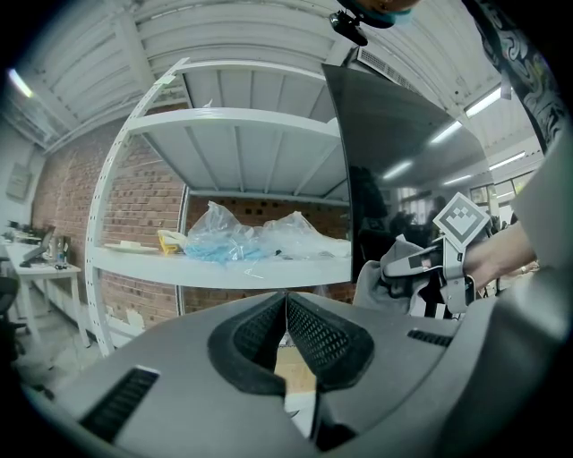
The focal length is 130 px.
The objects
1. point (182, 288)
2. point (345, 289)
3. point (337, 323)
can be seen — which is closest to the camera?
point (337, 323)

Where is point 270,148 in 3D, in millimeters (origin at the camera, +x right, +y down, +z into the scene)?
(-63, -311, 490)

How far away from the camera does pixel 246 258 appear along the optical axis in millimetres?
264

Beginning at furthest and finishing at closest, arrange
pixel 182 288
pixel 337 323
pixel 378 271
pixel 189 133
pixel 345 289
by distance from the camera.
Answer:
1. pixel 345 289
2. pixel 182 288
3. pixel 189 133
4. pixel 378 271
5. pixel 337 323

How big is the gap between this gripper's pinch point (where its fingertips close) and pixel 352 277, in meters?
0.197

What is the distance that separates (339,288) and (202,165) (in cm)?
128.5

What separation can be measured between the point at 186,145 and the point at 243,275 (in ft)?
1.787

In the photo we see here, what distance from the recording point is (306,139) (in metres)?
0.428

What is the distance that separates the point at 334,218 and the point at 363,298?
958 millimetres

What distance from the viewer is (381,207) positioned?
26.5 centimetres

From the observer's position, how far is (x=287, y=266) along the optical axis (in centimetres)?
27.4

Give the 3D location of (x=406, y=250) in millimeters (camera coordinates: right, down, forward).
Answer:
(217, 42, 195)

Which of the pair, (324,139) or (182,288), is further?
(182,288)

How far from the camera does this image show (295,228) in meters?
0.456

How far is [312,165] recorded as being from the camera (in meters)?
0.599

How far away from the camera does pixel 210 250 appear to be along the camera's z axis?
0.814 feet

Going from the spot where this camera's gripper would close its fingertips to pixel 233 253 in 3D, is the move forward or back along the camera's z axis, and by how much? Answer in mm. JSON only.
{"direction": "forward", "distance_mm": 148}

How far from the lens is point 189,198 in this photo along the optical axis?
810mm

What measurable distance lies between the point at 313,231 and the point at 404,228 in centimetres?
25.7

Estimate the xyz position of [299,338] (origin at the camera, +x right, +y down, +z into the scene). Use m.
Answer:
(0.010, 0.088, 0.088)

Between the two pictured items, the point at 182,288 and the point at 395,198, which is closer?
the point at 395,198

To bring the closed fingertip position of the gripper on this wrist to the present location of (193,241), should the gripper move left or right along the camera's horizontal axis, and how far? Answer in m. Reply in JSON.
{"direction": "left", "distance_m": 0.200}

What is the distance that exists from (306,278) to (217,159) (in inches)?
24.07

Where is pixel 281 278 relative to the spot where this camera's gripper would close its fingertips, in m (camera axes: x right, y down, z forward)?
(-0.019, 0.052, 0.154)

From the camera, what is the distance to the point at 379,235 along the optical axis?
25.9 centimetres

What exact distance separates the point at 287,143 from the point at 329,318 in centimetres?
53.5

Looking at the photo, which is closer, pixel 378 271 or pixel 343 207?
pixel 378 271
